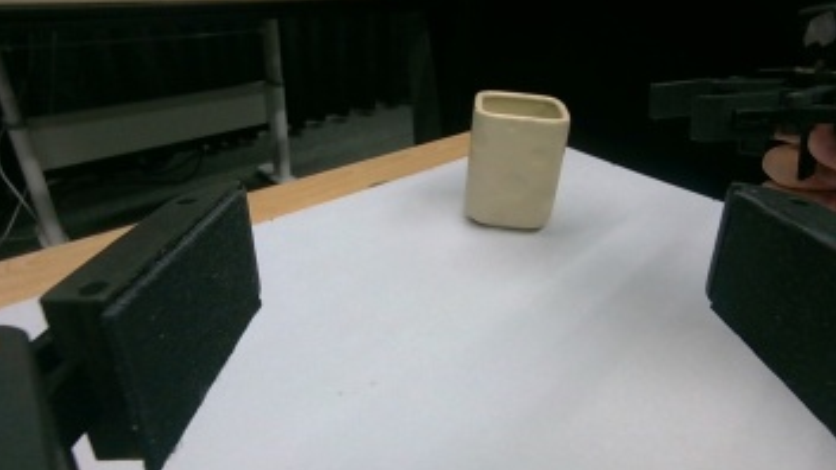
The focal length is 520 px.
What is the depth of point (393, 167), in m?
0.623
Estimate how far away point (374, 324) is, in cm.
35.5
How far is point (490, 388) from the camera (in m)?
0.311
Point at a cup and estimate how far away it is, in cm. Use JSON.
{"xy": [516, 160], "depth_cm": 44.0}
